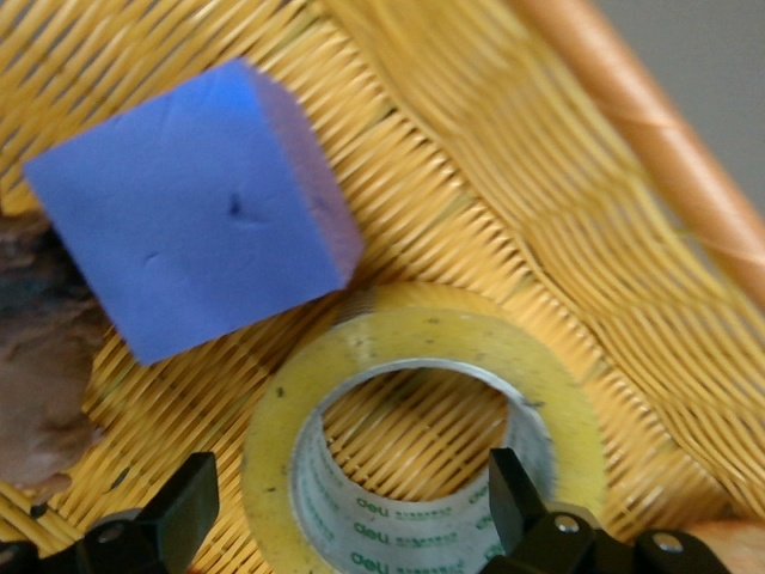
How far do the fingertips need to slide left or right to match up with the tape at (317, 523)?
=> 1.2cm to the left
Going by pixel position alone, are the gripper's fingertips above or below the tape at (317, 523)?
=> above
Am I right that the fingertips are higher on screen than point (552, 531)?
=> yes
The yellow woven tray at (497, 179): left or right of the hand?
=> right
